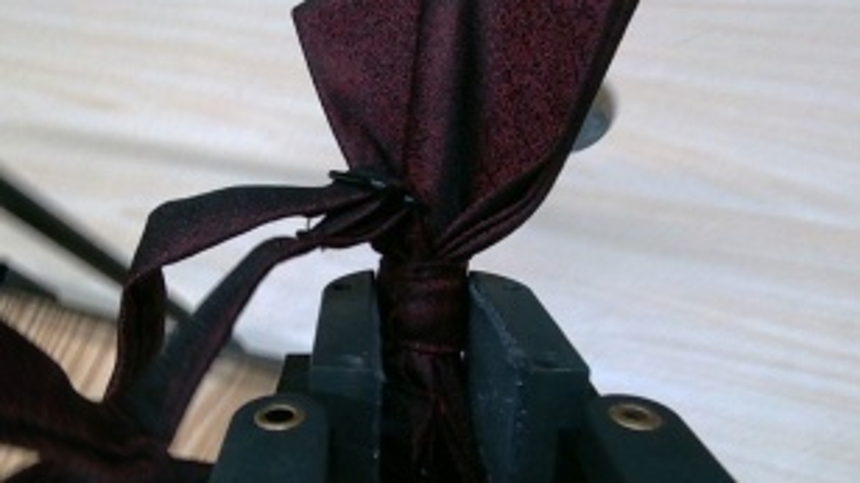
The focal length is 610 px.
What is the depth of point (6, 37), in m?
0.34
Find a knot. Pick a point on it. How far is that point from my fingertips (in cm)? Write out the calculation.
Where the fingertips would meet: pixel (415, 331), depth ≈ 11.2 cm
Knot: pixel (423, 286), depth ≈ 9.5 cm
Ahead = object depth - fingertip depth = 9.5 - 11.2 = -1.7 cm
Right of the fingertips ≈ 0.0 cm
Down from the fingertips ≈ -0.8 cm
Total distance = √(ahead² + right² + down²) = √((-1.7)² + 0.0² + (-0.8)²) = 1.9 cm
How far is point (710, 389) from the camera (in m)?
0.19
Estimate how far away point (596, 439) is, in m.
0.07
